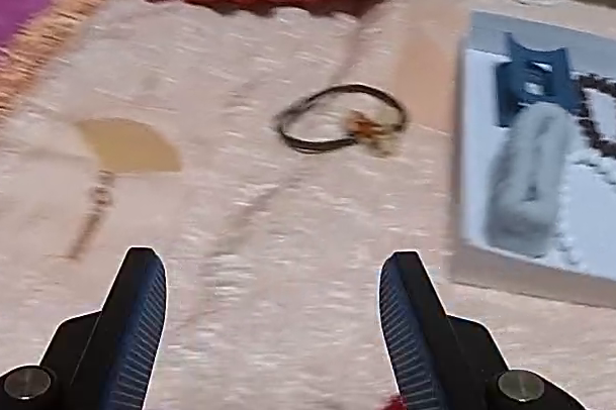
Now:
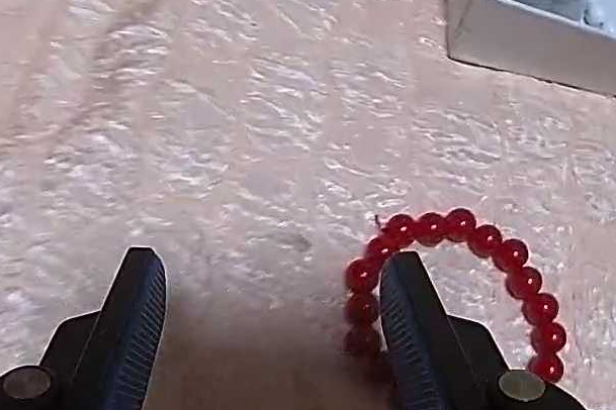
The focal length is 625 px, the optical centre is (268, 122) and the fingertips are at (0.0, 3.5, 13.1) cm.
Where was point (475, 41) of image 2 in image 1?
[469, 270]
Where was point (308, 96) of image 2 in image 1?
[347, 310]
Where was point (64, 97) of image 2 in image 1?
[180, 302]
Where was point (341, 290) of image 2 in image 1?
out of view
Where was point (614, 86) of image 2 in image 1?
[574, 296]
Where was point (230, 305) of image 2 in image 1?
out of view
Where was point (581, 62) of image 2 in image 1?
[547, 283]
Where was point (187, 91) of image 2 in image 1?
[266, 305]
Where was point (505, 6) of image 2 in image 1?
[488, 252]
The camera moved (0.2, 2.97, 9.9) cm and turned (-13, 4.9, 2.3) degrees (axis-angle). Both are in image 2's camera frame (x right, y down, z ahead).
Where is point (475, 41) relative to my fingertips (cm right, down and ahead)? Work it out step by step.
In image 1: (469, 270)
Lens distortion: too large to triangulate
Depth by eye ≈ 20.4 cm
Right of the camera ≈ 7.1 cm
Down from the camera ≈ -2.8 cm
Offset = (right, down, depth) - fingertips = (7.1, -2.8, 20.4) - (0.0, 3.5, 13.1) = (7.1, -6.3, 7.3) cm
Between the fingers? no
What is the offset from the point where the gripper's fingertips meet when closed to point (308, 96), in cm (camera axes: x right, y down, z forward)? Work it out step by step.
In image 1: (347, 310)
Lens distortion: too large to triangulate
Depth by eye ≈ 19.9 cm
Right of the camera = (x - centre x) · depth / focal length = (308 - 268) · 19.9 / 625 = 1.3 cm
Down from the camera = (y - centre y) · depth / focal length = (96 - 122) · 19.9 / 625 = -0.8 cm
Offset = (right, down, depth) - fingertips = (1.3, -0.8, 19.9) - (0.0, 3.5, 13.1) = (1.3, -4.3, 6.8) cm
Between the fingers? no
